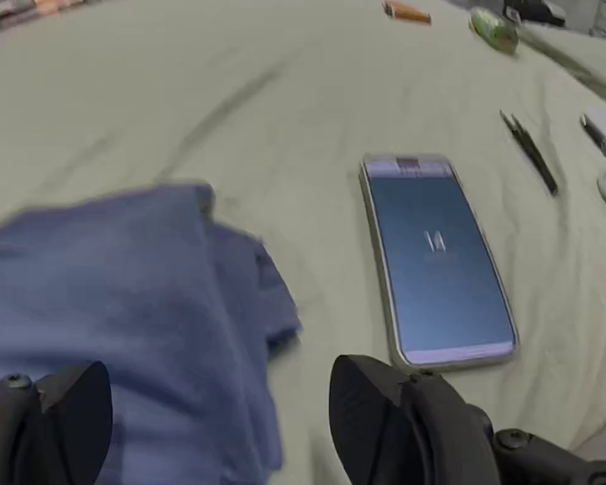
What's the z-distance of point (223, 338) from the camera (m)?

Roughly 0.148 m from the viewpoint.

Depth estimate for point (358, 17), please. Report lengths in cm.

Close to 54.0 cm.

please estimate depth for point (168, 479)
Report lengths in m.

I'd say 0.136 m.

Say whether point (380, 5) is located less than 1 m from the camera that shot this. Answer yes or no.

Yes

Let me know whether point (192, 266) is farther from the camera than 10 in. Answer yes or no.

No

